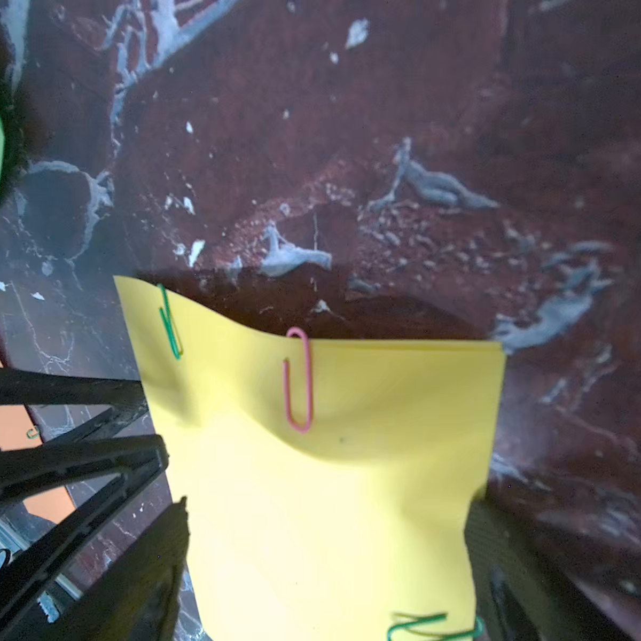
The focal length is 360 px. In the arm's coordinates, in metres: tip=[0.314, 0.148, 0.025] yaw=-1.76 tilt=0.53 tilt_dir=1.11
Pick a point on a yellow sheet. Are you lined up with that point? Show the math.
Yellow sheet: pixel (328, 515)
Going straight down, the gripper lands at: (357, 479)
Gap right in the image ≈ -0.011 m
Gap up in the image ≈ -0.020 m
Image right, in the arm's axes = (cos(yaw), sin(yaw)) = (cos(-1.76), sin(-1.76)) = (-0.188, -0.982)
Image up, in the arm's axes = (-sin(yaw), cos(yaw)) = (0.982, -0.188)
Move = gap right × image right + gap up × image up = -0.011 × (-0.188, -0.982) + (-0.020) × (0.982, -0.188) = (-0.018, 0.015) m
New position = tip + move = (0.314, 0.148) + (-0.018, 0.015) = (0.296, 0.163) m
Length of the move = √((-0.018)² + 0.015²) = 0.023 m
Lined up (within 0.02 m)? 0.023 ≥ 0.02, so no
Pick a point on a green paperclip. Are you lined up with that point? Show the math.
Green paperclip: pixel (438, 617)
Going straight down, the gripper lands at: (357, 479)
Gap right in the image ≈ 0.027 m
Gap up in the image ≈ -0.039 m
Image right, in the arm's axes = (cos(yaw), sin(yaw)) = (cos(-1.76), sin(-1.76)) = (-0.188, -0.982)
Image up, in the arm's axes = (-sin(yaw), cos(yaw)) = (0.982, -0.188)
Move = gap right × image right + gap up × image up = 0.027 × (-0.188, -0.982) + (-0.039) × (0.982, -0.188) = (-0.043, -0.019) m
New position = tip + move = (0.314, 0.148) + (-0.043, -0.019) = (0.271, 0.129) m
Length of the move = √((-0.043)² + (-0.019)²) = 0.047 m
Lined up (within 0.02 m)? 0.047 ≥ 0.02, so no
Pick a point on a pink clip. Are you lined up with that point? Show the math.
Pink clip: pixel (296, 330)
Going straight down, the gripper lands at: (357, 479)
Gap right in the image ≈ -0.024 m
Gap up in the image ≈ 0.039 m
Image right, in the arm's axes = (cos(yaw), sin(yaw)) = (cos(-1.76), sin(-1.76)) = (-0.188, -0.982)
Image up, in the arm's axes = (-sin(yaw), cos(yaw)) = (0.982, -0.188)
Move = gap right × image right + gap up × image up = -0.024 × (-0.188, -0.982) + 0.039 × (0.982, -0.188) = (0.043, 0.016) m
New position = tip + move = (0.314, 0.148) + (0.043, 0.016) = (0.357, 0.164) m
Length of the move = √(0.043² + 0.016²) = 0.046 m
Lined up (within 0.02 m)? 0.046 ≥ 0.02, so no
